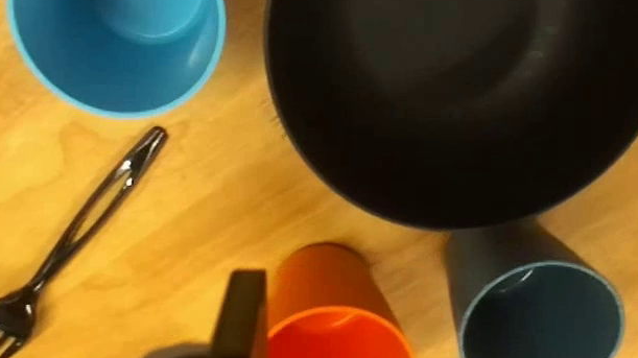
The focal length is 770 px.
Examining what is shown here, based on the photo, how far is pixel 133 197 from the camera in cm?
39.8

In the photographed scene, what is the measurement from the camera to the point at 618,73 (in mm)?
341

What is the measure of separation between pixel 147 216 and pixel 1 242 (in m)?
0.078

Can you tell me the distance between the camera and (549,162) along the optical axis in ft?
1.160

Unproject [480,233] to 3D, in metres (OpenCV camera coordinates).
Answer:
(0.084, 0.028, 0.395)

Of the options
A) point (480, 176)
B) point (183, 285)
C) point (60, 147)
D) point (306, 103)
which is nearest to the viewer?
point (306, 103)

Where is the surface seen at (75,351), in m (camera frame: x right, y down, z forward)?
(-0.138, 0.098, 0.431)

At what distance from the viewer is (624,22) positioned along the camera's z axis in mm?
336

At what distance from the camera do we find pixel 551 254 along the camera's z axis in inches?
13.54

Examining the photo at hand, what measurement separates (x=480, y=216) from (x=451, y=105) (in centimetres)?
6.5

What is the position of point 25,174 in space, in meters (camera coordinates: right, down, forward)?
(-0.148, -0.002, 0.390)

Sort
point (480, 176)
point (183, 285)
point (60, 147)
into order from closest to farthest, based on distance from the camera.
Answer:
point (480, 176)
point (60, 147)
point (183, 285)

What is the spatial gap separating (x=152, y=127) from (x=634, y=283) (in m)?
0.281

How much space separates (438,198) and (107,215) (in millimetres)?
171

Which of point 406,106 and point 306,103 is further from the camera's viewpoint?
point 406,106

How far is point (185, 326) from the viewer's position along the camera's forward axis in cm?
42.8

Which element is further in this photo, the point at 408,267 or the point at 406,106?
the point at 408,267

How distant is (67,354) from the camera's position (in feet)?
1.416

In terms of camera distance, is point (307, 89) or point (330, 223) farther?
point (330, 223)

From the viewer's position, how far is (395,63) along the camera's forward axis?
1.231ft

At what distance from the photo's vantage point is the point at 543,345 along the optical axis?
1.273 ft

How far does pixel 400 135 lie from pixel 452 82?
3.7 cm

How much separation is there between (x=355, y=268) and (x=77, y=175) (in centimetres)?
14.9
